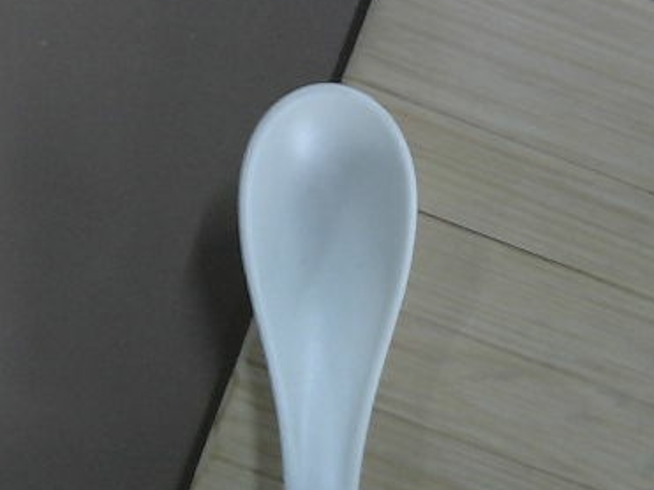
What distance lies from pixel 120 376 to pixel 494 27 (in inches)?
4.75

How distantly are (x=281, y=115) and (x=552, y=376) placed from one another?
84 millimetres

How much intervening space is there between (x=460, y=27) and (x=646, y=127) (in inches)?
1.85

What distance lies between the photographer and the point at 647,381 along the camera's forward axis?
184 millimetres

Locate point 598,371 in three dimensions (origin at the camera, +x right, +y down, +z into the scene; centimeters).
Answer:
(6.1, 2.8, 18.4)

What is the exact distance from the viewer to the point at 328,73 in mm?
196

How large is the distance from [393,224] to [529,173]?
0.116 feet

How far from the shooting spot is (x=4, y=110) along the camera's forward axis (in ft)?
0.64

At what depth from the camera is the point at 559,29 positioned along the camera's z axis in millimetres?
179

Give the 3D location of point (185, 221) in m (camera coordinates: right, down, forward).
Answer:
(-0.034, -0.006, 0.198)

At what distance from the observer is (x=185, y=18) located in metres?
0.20

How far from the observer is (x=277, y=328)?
17.0 centimetres

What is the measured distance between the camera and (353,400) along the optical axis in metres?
0.17

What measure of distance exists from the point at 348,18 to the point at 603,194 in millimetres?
73

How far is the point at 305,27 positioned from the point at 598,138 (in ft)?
0.24

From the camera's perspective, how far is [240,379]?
0.604 ft

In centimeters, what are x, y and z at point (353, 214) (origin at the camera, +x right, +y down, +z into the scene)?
(0.6, -0.6, 17.0)

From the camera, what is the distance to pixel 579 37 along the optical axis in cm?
17.9
